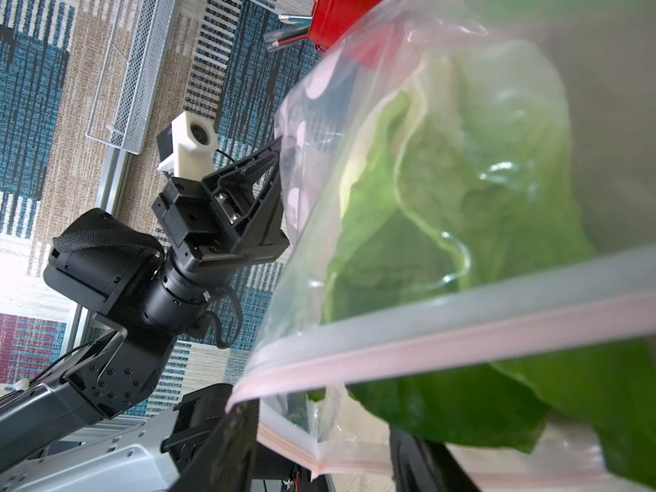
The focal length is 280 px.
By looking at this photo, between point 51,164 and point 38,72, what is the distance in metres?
0.147

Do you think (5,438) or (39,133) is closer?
(5,438)

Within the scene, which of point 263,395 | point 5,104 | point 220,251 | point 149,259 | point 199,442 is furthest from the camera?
point 5,104

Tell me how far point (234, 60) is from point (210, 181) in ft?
1.508

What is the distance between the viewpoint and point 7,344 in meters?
0.525

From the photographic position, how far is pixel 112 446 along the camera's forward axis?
0.937 feet

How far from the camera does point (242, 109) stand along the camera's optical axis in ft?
1.891

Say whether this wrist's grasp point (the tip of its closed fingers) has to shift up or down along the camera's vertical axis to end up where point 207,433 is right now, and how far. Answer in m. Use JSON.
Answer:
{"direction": "down", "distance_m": 0.128}

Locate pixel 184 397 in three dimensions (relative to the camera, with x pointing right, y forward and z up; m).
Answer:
(-0.172, 0.330, -0.169)

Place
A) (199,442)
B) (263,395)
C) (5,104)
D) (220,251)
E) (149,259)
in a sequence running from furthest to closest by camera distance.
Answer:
(5,104) > (199,442) > (149,259) > (220,251) > (263,395)

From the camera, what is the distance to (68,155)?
50.7cm

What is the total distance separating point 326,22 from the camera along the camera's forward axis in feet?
1.154

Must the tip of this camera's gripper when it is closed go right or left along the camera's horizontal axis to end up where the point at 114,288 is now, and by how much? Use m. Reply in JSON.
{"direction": "left", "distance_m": 0.182}

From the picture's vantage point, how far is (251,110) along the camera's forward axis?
0.581 m

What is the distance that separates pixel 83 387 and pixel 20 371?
0.490 metres

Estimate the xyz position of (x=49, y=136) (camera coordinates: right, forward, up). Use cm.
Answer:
(-50.9, 49.5, 18.6)

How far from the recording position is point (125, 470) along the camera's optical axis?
0.902 feet

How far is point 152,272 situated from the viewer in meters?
0.249

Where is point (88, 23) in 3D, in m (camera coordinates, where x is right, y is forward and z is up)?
(-0.431, 0.485, 0.373)

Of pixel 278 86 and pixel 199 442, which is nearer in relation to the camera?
pixel 199 442

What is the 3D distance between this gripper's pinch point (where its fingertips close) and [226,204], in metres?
0.170

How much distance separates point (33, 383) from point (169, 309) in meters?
0.149

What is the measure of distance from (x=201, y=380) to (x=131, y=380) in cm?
44.2

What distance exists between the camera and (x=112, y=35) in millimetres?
497

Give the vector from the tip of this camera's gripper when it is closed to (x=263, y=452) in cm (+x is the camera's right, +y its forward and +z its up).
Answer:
(-7.5, 22.4, -17.2)

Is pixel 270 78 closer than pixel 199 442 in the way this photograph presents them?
No

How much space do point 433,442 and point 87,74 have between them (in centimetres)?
71.8
